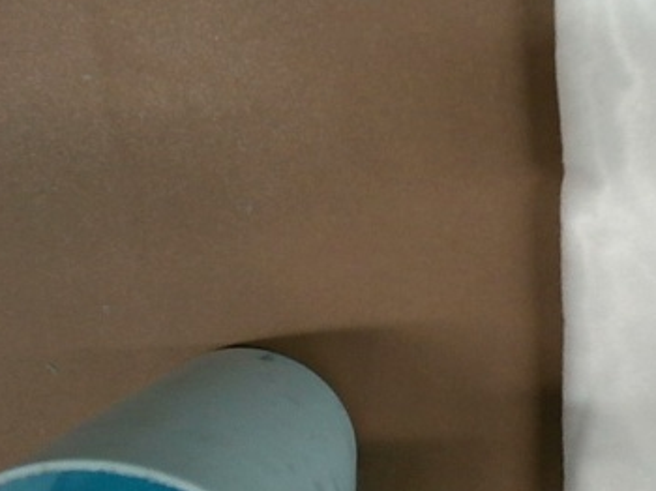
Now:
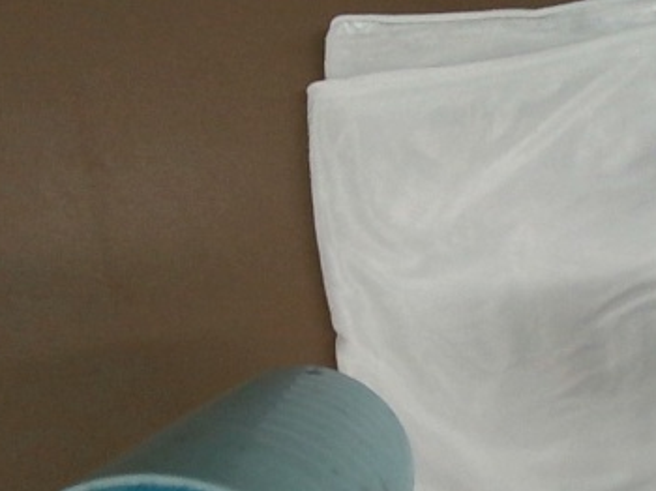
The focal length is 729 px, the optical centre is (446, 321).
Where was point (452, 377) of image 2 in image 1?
out of view
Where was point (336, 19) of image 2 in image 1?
out of view
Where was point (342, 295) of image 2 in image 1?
[589, 91]
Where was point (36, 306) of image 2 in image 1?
out of view
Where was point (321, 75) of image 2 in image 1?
out of view
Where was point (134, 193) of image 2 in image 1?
out of view
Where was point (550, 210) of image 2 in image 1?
out of view
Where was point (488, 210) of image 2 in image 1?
out of view
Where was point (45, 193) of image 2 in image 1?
out of view
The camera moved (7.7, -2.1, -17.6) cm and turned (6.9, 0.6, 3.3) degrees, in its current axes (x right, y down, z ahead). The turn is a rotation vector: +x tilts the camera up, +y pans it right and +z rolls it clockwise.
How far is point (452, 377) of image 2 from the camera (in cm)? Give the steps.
Match in image 1: out of view, so can't triangulate
Depth by eye ≈ 35.1 cm
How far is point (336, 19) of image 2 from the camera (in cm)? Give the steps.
Match in image 1: out of view, so can't triangulate
Depth by eye ≈ 32.1 cm
